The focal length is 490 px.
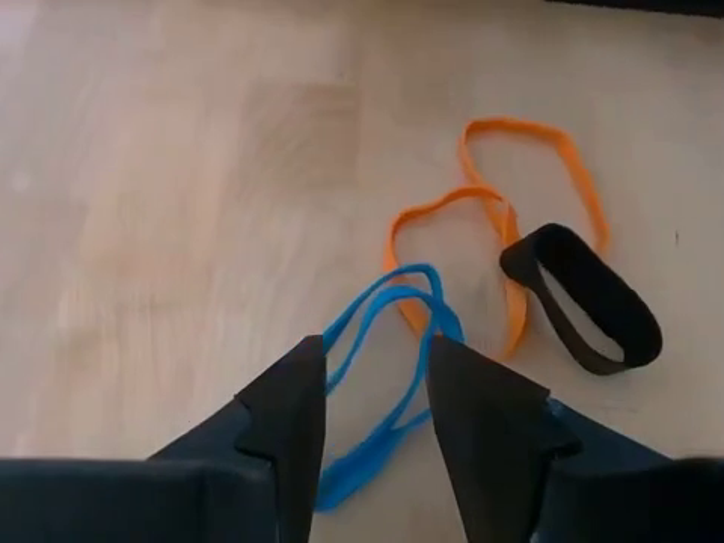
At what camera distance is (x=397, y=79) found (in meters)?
0.206

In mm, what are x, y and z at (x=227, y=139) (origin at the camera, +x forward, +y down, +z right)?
(186, -51, -52)

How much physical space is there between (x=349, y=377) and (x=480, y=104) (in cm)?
12.5

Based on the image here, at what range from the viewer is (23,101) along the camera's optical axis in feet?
0.608

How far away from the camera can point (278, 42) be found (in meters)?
0.209

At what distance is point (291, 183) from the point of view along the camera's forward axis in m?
0.180

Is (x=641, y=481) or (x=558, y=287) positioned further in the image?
(x=558, y=287)

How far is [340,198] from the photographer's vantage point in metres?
0.179

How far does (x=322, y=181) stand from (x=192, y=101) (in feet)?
0.210

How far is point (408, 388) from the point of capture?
0.153m

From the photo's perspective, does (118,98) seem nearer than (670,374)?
No

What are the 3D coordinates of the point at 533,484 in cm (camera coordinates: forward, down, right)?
(6.6, 2.9, 2.3)

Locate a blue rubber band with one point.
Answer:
[379,326]

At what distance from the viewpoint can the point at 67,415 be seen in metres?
0.140

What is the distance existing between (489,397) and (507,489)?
0.014 metres

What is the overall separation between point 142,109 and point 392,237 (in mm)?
112

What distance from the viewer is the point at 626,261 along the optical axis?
179 millimetres

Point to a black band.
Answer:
[582,294]
